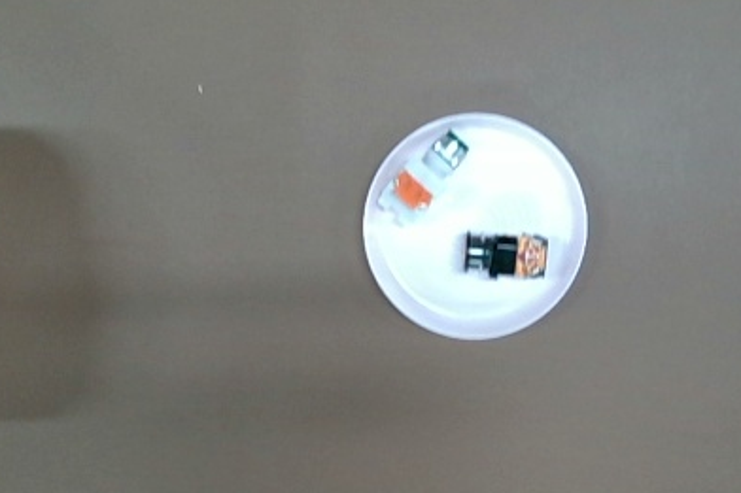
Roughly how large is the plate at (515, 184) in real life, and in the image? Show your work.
Actual size ≈ 18.6 cm
Edges: (475, 114), (475, 339)
Size in pixels = 339 − 114 = 225 px
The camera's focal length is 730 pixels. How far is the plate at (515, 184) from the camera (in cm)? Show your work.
Distance from the camera = focal length × actual size / size in pixels = 730 × 18.6 / 225 = 60.3 cm
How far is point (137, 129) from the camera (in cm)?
61.9
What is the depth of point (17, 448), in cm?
66.1
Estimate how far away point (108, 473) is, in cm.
66.2
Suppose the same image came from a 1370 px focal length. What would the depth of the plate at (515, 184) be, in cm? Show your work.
Distance from the camera = focal length × actual size / size in pixels = 1370 × 18.6 / 225 = 113.3 cm
